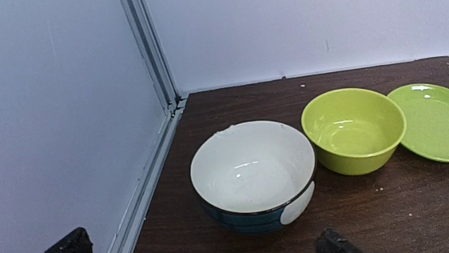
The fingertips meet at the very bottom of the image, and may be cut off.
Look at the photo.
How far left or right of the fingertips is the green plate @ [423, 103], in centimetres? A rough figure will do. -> 30 centimetres right
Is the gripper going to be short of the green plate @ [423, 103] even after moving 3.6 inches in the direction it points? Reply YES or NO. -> YES
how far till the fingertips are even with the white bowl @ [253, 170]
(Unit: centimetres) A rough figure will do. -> ~16 centimetres
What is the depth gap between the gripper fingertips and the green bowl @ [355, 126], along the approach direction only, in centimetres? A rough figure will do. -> ~19 centimetres
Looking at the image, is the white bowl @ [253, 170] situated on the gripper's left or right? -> Right
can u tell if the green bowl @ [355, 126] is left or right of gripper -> Right
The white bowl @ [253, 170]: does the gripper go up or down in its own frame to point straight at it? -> Down
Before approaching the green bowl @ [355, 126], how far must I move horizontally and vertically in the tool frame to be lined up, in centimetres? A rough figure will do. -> 18 centimetres right; 5 centimetres down
